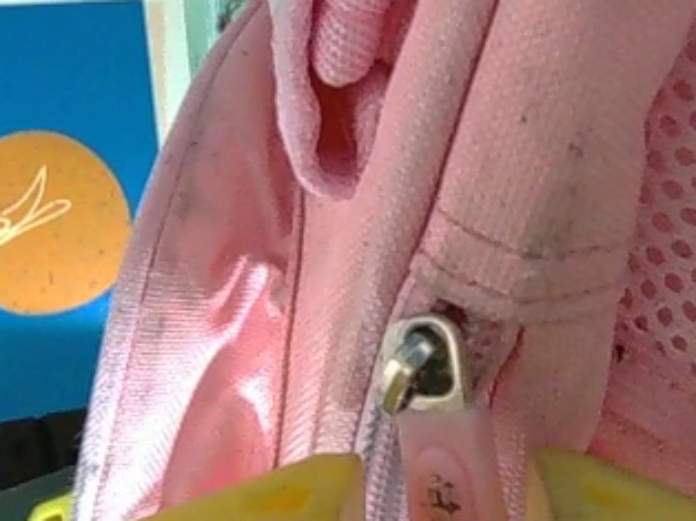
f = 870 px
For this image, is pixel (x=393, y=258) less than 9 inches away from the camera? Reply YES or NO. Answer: YES
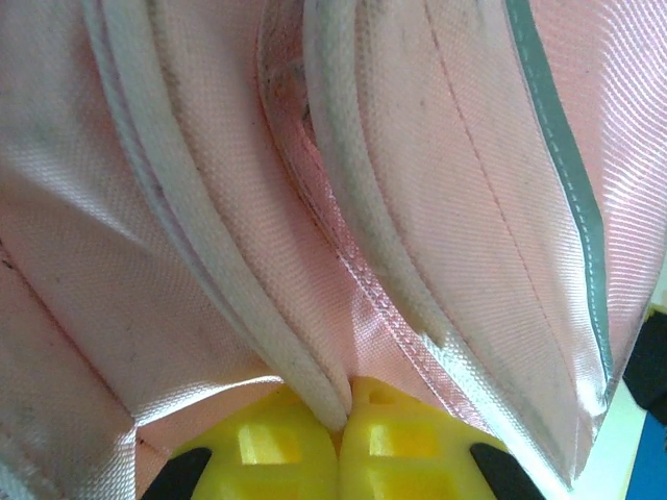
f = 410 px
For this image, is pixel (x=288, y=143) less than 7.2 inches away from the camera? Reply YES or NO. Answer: YES
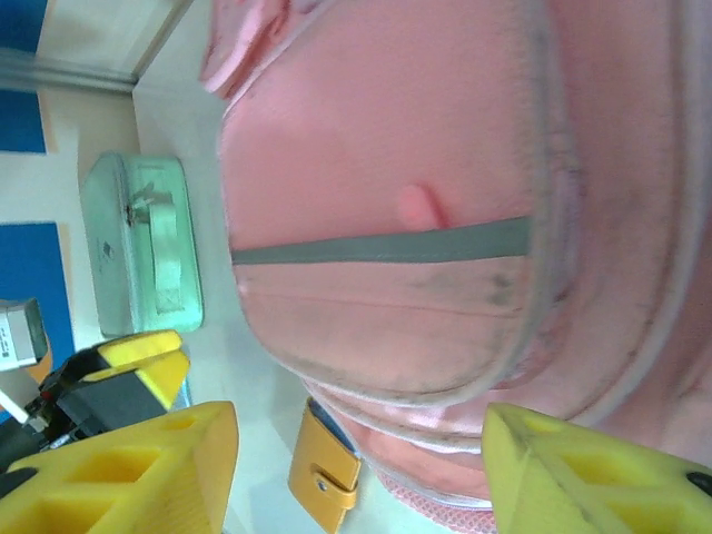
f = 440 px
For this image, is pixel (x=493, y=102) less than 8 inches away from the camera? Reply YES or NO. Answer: YES
